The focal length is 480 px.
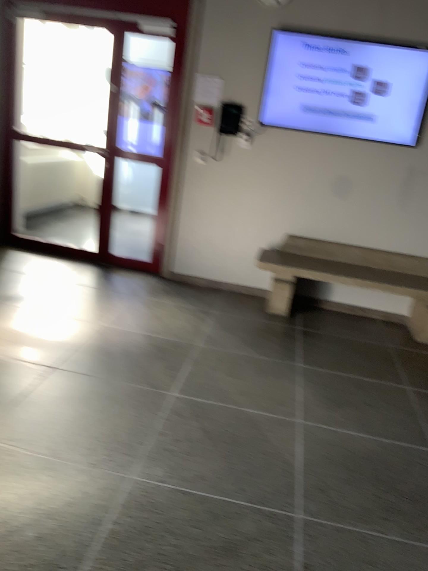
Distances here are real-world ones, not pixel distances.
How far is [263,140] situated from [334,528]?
10.2 ft

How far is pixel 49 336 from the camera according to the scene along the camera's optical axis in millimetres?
3023

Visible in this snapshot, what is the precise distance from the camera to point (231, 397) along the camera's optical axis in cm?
266

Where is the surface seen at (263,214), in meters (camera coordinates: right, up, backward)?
(0.43, 0.62, -4.26)

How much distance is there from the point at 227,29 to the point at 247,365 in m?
2.72

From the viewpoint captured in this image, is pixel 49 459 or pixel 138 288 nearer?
pixel 49 459

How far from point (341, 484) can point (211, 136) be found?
119 inches

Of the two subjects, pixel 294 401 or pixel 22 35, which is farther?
pixel 22 35

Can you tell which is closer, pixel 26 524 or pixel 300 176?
pixel 26 524

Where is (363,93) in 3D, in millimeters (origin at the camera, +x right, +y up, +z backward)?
(1176, 1506, -3799)

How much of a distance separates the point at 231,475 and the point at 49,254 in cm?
326

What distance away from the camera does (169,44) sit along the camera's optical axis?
158 inches

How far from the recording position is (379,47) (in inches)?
146

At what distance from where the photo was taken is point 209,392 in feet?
8.77

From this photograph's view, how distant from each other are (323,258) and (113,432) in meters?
2.48

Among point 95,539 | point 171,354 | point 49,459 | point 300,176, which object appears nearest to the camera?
point 95,539

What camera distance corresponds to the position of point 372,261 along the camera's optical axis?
13.4ft

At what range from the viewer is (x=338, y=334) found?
380cm

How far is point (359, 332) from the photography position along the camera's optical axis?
390 cm

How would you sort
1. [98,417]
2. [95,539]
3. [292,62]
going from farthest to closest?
[292,62] > [98,417] > [95,539]

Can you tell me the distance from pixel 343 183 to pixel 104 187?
7.27 ft

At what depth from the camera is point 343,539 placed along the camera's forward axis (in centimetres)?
180

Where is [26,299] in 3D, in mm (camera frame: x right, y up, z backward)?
(-1395, -112, -3553)
